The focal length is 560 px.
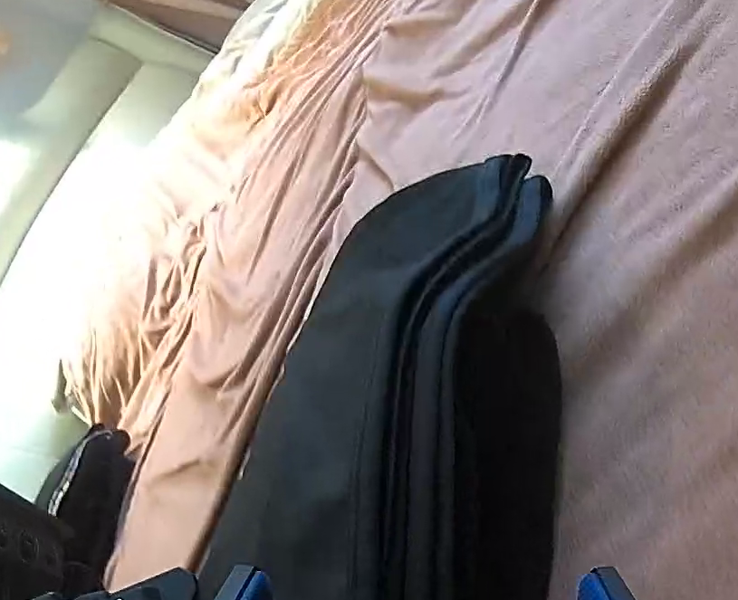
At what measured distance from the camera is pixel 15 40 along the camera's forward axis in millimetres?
1455

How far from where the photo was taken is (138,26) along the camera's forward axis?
174.5cm

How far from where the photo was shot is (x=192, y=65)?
5.935 ft

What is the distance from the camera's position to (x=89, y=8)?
1.670 metres

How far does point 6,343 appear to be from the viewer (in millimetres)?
1204

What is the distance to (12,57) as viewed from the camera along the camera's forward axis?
147.3 cm

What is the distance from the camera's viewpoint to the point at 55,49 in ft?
5.262

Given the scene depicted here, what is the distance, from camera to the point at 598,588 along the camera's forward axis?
0.097 meters
